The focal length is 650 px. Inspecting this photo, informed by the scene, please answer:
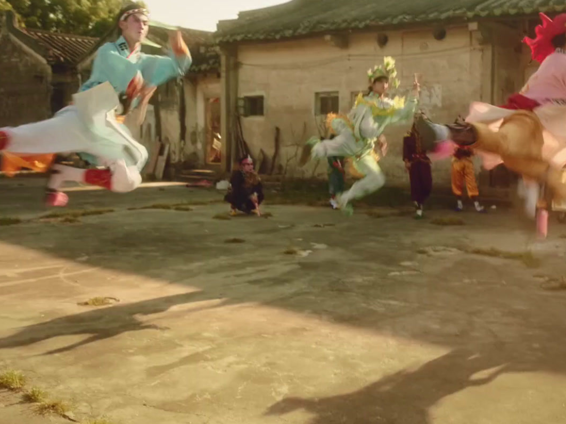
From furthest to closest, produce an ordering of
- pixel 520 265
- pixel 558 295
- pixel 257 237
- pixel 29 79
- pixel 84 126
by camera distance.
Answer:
1. pixel 257 237
2. pixel 520 265
3. pixel 558 295
4. pixel 29 79
5. pixel 84 126

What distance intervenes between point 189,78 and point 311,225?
853cm

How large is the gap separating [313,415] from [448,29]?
4797mm

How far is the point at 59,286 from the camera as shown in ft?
23.8

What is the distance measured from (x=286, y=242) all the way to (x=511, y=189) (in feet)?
21.5

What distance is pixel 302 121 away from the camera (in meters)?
4.70

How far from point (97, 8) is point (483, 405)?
3380 millimetres

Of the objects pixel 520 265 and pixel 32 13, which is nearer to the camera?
pixel 32 13

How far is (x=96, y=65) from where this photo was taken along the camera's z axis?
2043 mm

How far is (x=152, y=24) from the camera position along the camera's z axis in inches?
81.1

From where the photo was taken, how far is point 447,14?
5759 millimetres

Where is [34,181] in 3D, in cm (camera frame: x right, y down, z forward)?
(-112, -14, 299)

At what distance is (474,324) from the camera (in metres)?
5.86

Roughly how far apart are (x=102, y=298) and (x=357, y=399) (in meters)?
3.33

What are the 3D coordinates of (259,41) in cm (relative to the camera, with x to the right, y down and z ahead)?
(-15, -106, 399)

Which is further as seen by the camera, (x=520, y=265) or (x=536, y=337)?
(x=520, y=265)

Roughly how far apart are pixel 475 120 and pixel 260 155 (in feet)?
7.88

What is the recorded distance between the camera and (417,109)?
3.35m

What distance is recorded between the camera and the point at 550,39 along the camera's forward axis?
2.68 meters

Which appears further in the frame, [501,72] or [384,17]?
[501,72]

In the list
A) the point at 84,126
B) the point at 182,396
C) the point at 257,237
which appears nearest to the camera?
the point at 84,126

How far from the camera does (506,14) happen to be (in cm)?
583

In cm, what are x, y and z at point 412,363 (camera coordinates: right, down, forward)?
(98, 115, 492)
